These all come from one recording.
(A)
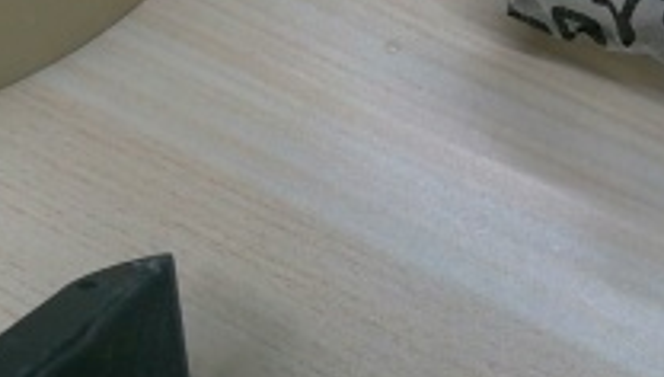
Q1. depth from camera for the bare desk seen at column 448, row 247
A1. roughly 10.7 centimetres

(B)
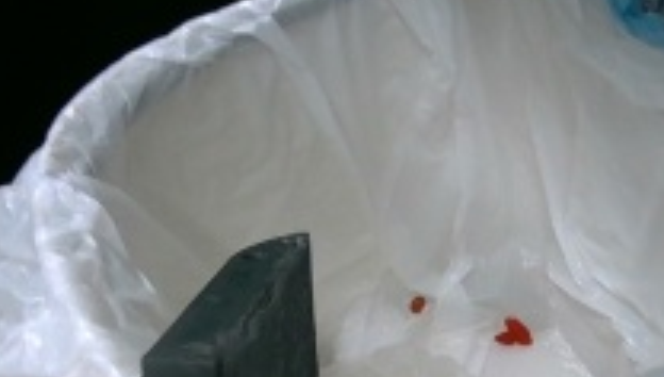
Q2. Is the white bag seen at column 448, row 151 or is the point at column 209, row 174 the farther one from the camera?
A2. the white bag seen at column 448, row 151

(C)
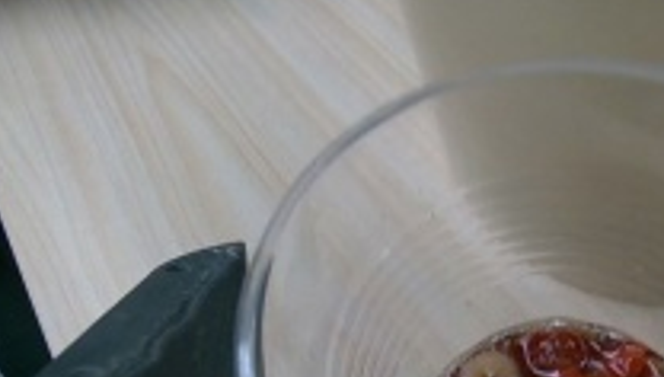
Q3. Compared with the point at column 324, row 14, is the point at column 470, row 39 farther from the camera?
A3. no

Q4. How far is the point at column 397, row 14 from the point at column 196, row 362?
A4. roughly 20.3 centimetres

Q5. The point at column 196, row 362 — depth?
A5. roughly 7.9 centimetres

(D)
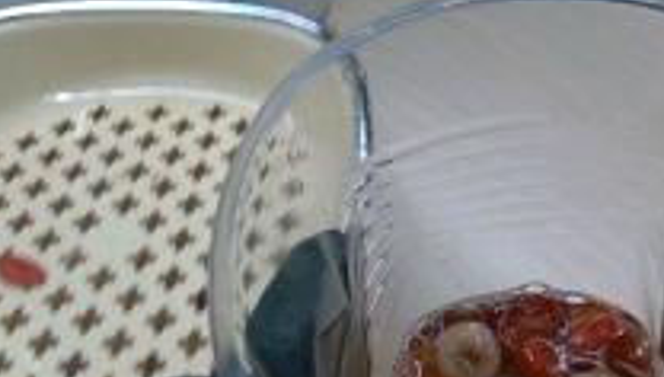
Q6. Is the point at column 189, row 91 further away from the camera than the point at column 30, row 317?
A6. yes

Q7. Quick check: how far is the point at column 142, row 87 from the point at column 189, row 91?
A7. roughly 1.5 centimetres

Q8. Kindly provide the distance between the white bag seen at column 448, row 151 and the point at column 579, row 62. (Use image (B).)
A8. roughly 9.1 centimetres

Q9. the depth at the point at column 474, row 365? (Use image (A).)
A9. roughly 9.7 centimetres

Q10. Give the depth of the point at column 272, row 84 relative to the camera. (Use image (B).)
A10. roughly 25.6 centimetres

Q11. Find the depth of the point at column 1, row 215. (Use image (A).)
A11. roughly 12.3 centimetres

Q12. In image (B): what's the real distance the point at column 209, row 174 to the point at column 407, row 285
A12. roughly 13.3 centimetres

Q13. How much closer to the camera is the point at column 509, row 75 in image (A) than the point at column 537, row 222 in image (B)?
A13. 19.5 centimetres

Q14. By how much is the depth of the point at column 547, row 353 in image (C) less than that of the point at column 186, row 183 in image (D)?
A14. 11.3 centimetres

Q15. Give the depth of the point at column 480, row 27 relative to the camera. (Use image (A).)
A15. roughly 12.9 centimetres

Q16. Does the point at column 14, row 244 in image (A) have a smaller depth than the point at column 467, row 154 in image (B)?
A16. yes

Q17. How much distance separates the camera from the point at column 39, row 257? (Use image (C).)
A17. roughly 22.8 centimetres

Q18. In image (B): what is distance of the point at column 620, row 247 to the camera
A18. roughly 27.0 centimetres

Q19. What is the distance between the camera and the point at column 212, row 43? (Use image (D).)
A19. roughly 23.2 centimetres

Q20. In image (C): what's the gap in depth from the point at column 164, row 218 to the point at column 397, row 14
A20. roughly 3.5 centimetres

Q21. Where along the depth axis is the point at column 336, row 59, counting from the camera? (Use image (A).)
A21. roughly 13.0 centimetres

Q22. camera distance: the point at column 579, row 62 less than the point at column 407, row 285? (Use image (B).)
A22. yes

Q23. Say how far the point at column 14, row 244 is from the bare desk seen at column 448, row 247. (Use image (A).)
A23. roughly 6.9 centimetres

